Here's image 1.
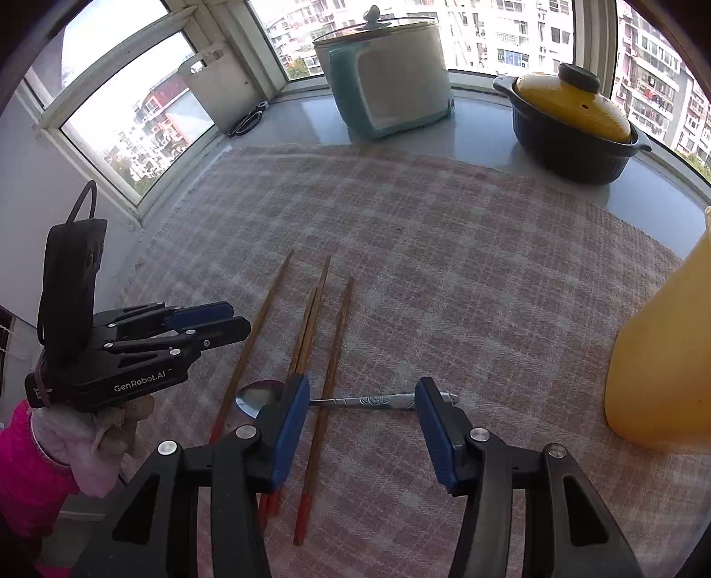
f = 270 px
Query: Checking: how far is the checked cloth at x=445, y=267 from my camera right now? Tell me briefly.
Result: Somewhere near 20.8 centimeters.
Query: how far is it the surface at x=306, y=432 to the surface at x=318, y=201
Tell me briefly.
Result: Around 22.9 centimeters.
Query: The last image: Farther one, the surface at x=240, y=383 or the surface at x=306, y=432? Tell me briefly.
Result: The farther one is the surface at x=240, y=383.
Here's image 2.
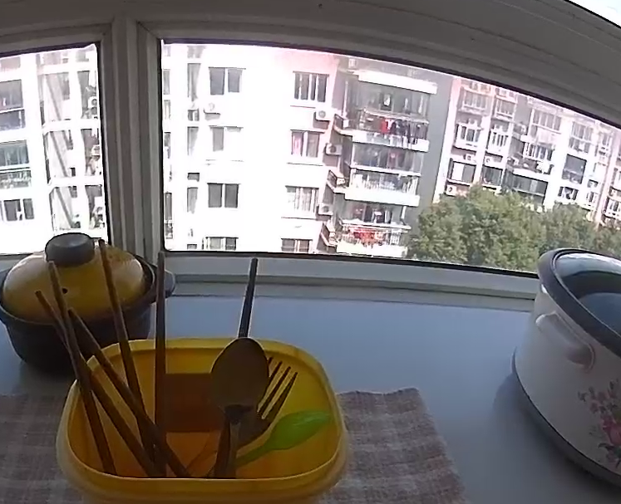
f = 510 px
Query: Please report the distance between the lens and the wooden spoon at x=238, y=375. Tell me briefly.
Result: Roughly 27.7 centimeters.
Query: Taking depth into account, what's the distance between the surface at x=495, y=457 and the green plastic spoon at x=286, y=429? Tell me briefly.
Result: Estimated: 27.0 centimeters.
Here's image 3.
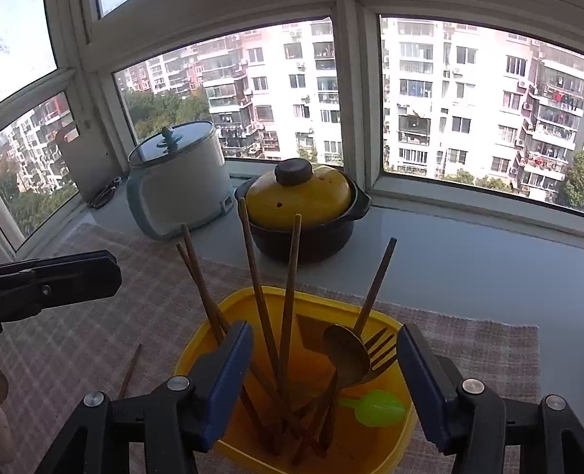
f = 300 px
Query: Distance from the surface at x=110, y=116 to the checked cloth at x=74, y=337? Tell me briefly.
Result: ~61.1 centimeters
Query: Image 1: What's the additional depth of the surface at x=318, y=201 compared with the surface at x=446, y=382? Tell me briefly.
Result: 10.7 centimeters.
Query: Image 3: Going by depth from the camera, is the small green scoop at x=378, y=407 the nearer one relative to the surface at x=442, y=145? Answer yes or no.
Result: Yes.
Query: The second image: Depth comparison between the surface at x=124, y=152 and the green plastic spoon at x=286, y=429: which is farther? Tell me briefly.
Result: That's the surface at x=124, y=152.
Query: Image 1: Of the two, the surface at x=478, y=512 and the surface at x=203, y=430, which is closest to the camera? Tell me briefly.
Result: The surface at x=478, y=512 is the nearer one.
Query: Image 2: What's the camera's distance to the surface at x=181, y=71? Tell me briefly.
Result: Around 57.2 centimeters.
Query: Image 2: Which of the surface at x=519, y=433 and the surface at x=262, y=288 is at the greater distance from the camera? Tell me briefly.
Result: The surface at x=262, y=288 is the more distant one.
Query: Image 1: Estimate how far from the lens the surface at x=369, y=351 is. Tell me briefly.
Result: I'd estimate 19.8 centimeters.
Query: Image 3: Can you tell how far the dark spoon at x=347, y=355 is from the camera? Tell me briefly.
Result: 16.4 centimeters, roughly.
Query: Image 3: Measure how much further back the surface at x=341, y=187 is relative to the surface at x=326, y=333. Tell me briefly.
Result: The surface at x=341, y=187 is farther by 22.6 centimeters.
